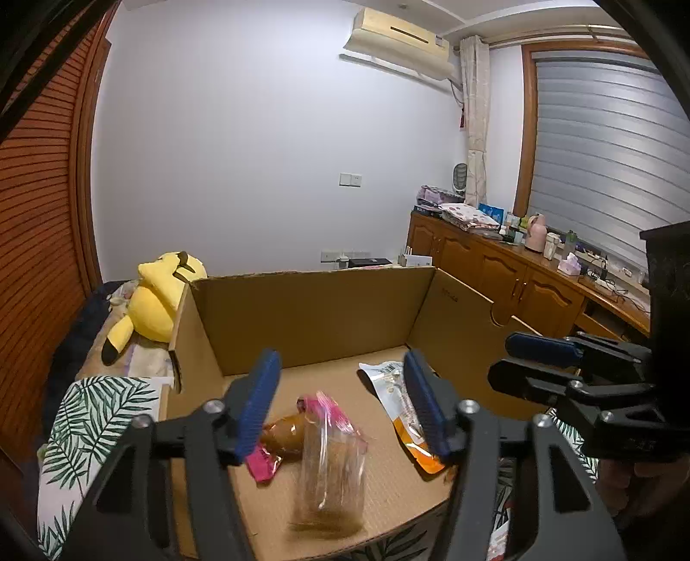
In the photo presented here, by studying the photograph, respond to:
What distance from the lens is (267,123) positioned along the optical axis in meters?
1.50

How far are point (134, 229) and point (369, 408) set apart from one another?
2.00 metres

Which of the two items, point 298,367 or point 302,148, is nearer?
point 298,367

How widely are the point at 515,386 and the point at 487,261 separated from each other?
1604mm

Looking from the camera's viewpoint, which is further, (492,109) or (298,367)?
(492,109)

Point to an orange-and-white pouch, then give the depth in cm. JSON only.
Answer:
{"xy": [401, 406], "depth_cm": 26.0}

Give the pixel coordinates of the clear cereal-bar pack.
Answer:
(332,479)

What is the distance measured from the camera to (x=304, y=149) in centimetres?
167.4

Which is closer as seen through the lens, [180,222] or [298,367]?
[298,367]

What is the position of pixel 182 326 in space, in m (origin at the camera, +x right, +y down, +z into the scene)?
(-0.120, 0.030, 0.171)

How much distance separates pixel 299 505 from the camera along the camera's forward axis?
0.500 feet

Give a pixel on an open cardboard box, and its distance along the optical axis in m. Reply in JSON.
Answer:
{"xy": [311, 311], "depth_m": 0.293}

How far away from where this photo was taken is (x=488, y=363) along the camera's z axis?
259 mm

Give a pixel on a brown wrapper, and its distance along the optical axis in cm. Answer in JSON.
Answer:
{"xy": [283, 436], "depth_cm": 18.9}

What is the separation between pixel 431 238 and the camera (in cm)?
199.1

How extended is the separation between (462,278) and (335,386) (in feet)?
5.37

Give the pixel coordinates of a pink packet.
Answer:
(328,414)

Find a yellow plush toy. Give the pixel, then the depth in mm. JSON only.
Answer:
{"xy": [160, 298], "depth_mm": 621}

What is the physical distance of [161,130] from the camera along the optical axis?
4.037 ft

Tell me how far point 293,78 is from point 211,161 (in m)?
0.81

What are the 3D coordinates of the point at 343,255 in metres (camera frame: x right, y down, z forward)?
(0.014, -0.250, 2.173)

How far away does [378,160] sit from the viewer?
189.7 cm

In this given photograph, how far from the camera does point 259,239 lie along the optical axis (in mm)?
1858
